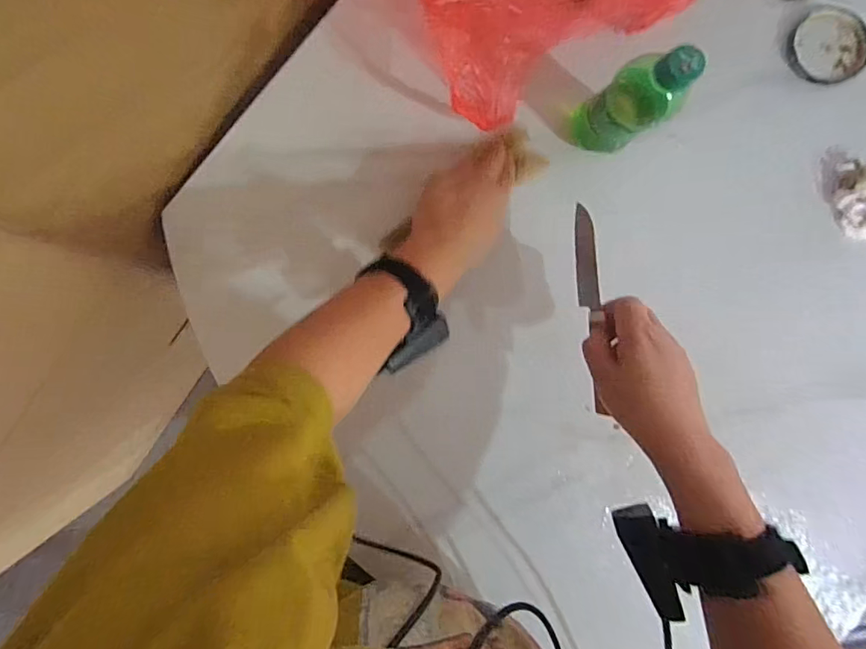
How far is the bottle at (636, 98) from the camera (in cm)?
43.2
